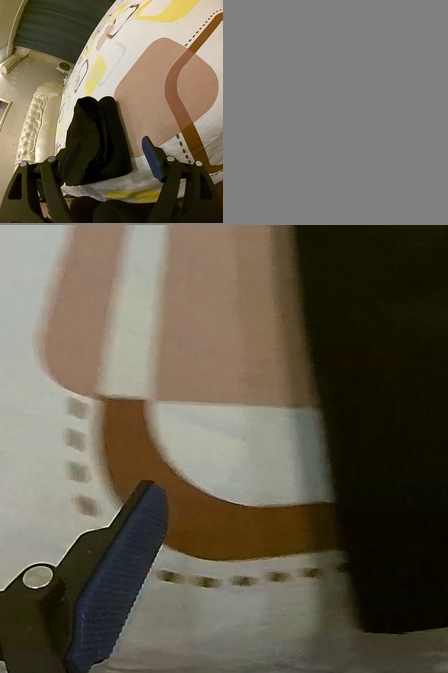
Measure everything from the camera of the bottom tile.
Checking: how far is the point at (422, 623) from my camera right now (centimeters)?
14

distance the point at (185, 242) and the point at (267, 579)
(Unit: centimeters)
14

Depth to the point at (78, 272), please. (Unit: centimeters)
16

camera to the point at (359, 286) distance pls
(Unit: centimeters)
17

